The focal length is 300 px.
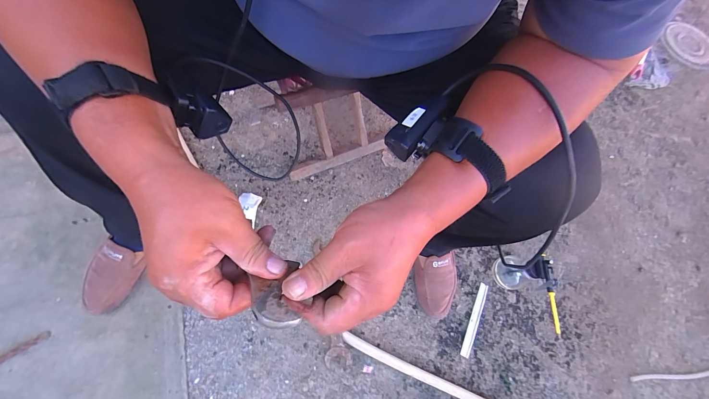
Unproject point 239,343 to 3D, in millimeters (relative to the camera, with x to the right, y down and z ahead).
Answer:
(-239, 300, 626)

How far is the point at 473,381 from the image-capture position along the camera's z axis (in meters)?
0.676

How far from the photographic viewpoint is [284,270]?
237mm

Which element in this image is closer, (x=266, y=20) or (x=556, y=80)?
(x=556, y=80)

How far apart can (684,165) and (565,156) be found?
1.261 meters

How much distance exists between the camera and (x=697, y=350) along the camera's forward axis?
2.622 feet

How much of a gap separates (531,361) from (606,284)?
0.336 metres

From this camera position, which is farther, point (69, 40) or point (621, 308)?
point (621, 308)

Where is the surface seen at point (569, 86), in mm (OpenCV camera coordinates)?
(180, -94, 252)

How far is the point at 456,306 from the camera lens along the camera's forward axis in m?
0.739

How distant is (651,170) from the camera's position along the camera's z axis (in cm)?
101.8

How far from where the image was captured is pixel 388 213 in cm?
24.4

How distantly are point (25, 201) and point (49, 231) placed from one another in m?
0.083

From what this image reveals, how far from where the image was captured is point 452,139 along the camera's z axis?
267mm

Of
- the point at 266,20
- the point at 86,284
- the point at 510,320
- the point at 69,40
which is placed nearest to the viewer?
the point at 69,40

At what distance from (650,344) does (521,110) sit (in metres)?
0.921

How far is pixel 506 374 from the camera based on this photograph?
0.693m

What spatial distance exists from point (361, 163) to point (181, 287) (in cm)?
66.2

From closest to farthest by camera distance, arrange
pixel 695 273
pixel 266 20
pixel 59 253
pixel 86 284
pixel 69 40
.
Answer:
pixel 69 40 → pixel 266 20 → pixel 86 284 → pixel 59 253 → pixel 695 273

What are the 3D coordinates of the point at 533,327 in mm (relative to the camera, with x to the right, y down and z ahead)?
(442, 315, 746)

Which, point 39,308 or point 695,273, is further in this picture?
point 695,273

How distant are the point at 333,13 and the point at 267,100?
2.084 ft

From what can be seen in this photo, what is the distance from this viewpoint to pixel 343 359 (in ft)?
2.087
